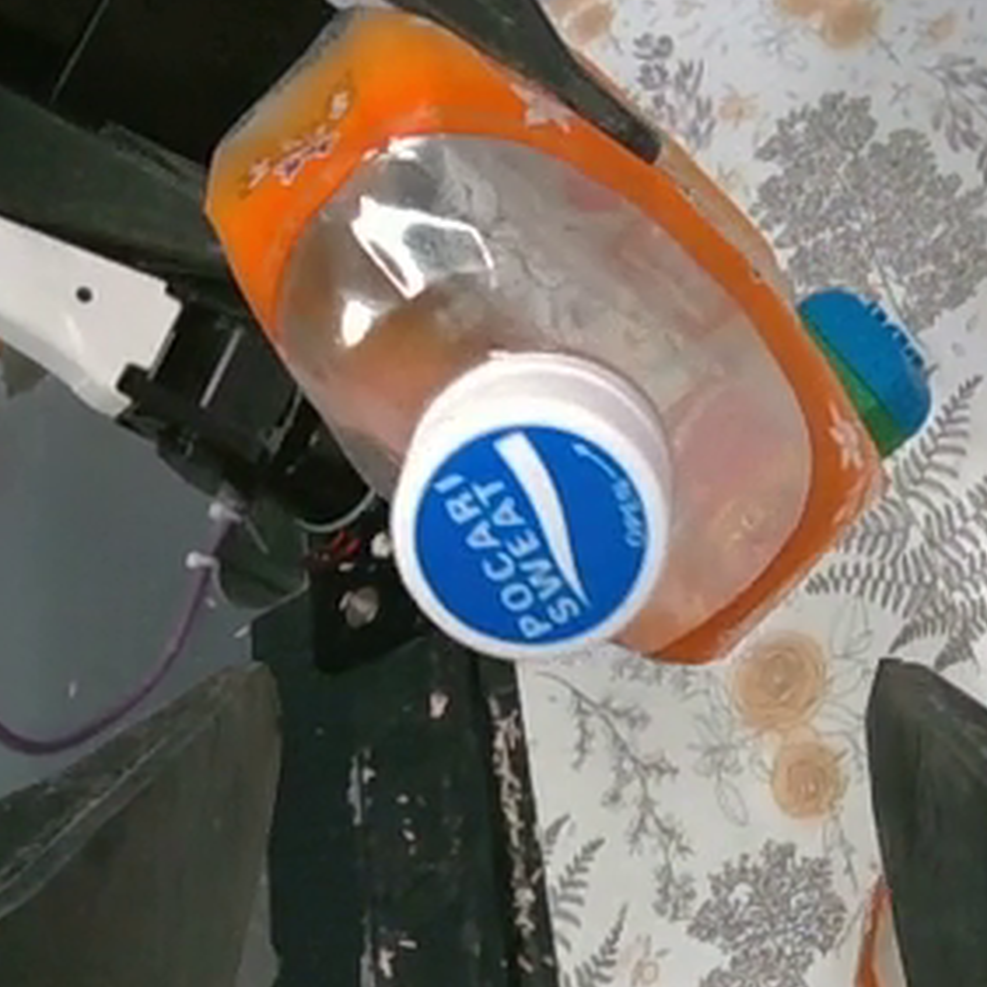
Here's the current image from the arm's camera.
In the wrist camera's frame, what's the left/right, up/down and forward/back translation from the orange bottle seen at <425, 250> to the white cap seen at <533, 481>?
Options: right by 2 cm; up by 3 cm; back by 4 cm | right by 2 cm; down by 3 cm; back by 4 cm
Answer: right by 2 cm; down by 3 cm; back by 4 cm
Would you say the white cap seen at <533, 481> is wider than 5 cm?
Options: Yes | No
Answer: No
